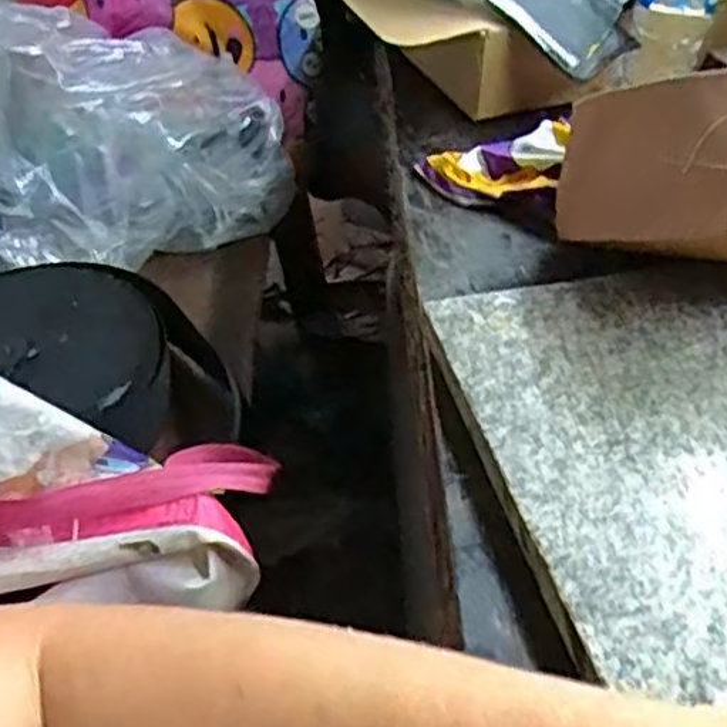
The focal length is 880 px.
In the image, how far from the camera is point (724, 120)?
0.43 m

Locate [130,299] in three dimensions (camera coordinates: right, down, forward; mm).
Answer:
(-212, -58, 799)

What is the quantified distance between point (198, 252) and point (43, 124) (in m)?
0.20

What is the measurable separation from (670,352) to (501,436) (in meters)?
0.12

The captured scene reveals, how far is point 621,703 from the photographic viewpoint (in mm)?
231

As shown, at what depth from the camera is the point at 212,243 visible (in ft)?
3.09

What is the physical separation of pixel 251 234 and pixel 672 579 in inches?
26.32

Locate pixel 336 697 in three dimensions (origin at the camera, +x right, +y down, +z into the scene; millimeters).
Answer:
(-7, 91, 241)

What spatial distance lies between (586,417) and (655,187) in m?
0.13

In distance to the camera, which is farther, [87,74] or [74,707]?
[87,74]

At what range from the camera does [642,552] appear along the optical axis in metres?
0.38

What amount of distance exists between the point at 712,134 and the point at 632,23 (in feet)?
0.85

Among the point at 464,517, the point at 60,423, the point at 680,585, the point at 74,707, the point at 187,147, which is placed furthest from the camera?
the point at 187,147

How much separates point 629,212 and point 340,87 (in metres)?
0.65

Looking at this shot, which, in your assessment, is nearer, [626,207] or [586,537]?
[586,537]

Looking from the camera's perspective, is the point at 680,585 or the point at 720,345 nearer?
the point at 680,585

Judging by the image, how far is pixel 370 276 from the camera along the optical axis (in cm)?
167.8

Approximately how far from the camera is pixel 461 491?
1.397 ft

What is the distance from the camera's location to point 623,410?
17.34 inches

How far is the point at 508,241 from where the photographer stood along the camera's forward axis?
1.866 ft

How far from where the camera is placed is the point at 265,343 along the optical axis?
163.2 centimetres

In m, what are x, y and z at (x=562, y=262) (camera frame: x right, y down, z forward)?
(0.125, -0.063, 0.552)

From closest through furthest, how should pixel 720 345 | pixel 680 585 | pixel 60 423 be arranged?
pixel 680 585
pixel 720 345
pixel 60 423
